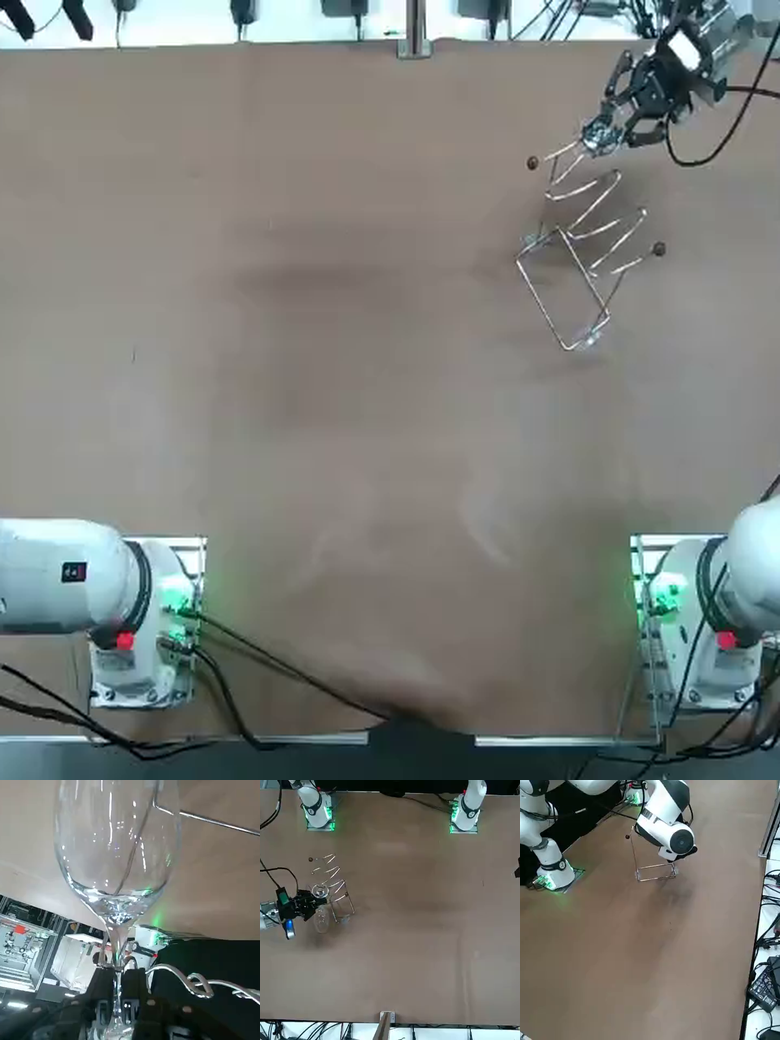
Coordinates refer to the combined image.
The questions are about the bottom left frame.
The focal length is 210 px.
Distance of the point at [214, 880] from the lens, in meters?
0.486 meters from the camera.
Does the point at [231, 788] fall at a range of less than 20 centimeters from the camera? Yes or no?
no
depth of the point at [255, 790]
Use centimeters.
Depth: 25.8 centimeters.
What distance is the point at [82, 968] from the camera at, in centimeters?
The point at [82, 968] sits about 395.7 centimeters away.
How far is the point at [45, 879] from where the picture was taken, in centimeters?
Roughly 84.0 centimeters.
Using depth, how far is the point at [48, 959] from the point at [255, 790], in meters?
Estimated: 5.282 meters.
